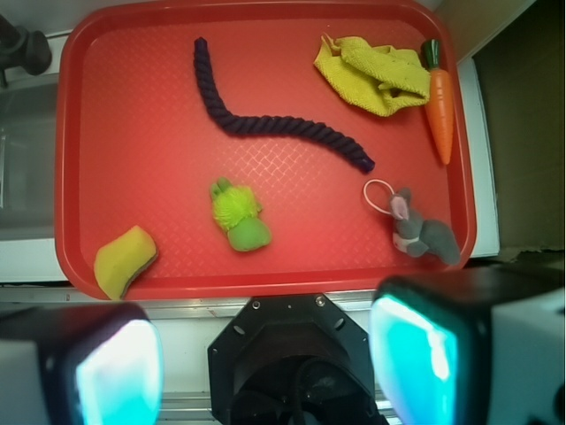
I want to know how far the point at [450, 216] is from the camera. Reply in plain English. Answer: The distance between the lens and the point at [450, 216] is 30.0 cm.
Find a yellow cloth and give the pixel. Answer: [371, 75]
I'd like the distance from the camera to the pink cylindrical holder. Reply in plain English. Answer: There isn't a pink cylindrical holder in this view.
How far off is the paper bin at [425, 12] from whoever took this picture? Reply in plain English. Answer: I don't see the paper bin anywhere in the frame.
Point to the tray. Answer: [133, 106]
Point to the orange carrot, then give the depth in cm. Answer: [439, 106], 28.7 cm
